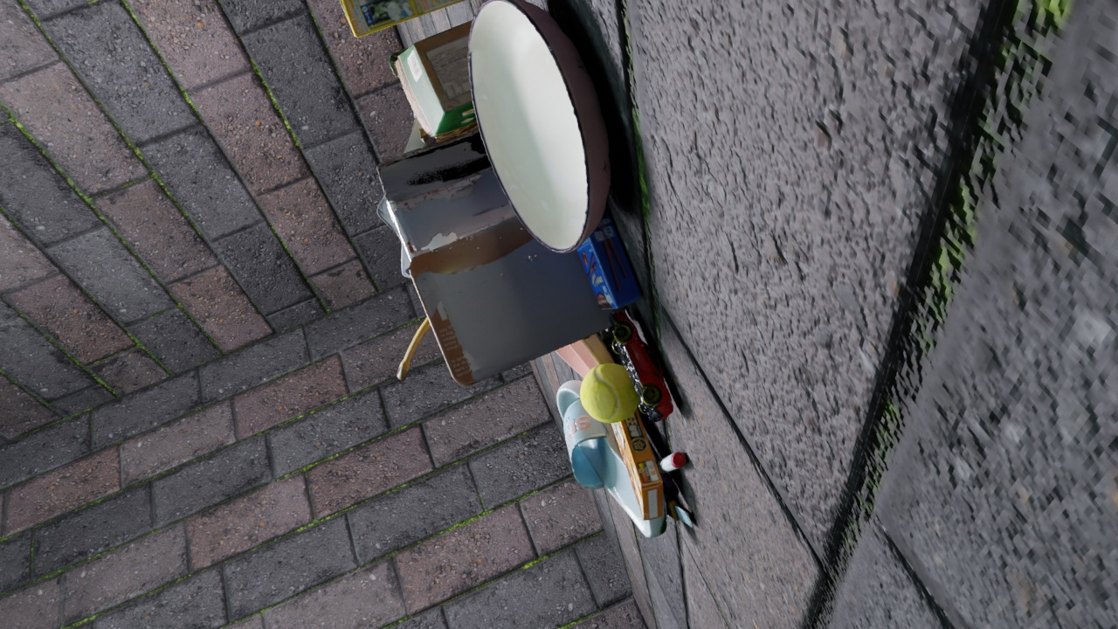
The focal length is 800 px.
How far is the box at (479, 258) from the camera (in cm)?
78.3
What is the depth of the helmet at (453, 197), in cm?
105.7
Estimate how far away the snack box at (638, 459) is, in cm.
91.0
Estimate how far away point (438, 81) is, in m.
0.837
